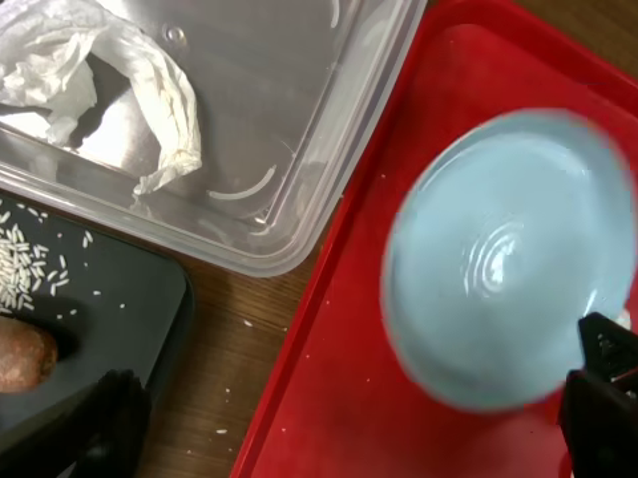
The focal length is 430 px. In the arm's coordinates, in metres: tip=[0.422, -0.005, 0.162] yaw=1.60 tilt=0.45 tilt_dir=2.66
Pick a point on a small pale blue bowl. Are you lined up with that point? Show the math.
Small pale blue bowl: at (515, 247)
Going straight down, the gripper lands at: (287, 277)
Gap right in the image ~ 0.152 m
Gap up in the image ~ 0.017 m
Image right, in the arm's axes = (cos(yaw), sin(yaw)) = (cos(1.60), sin(1.60)) = (-0.029, 1.000)
Image up, in the arm's axes = (-sin(yaw), cos(yaw)) = (-1.000, -0.029)
Move = gap right * image right + gap up * image up = 0.152 * (-0.029, 1.000) + 0.017 * (-1.000, -0.029) = (-0.021, 0.152) m
Goal = tip + move = (0.422, -0.005) + (-0.021, 0.152) = (0.401, 0.147) m
Distance to move = sqrt((-0.021)**2 + 0.152**2) = 0.153 m
Lined up (within 0.02 m)? 0.153 >= 0.02, so no
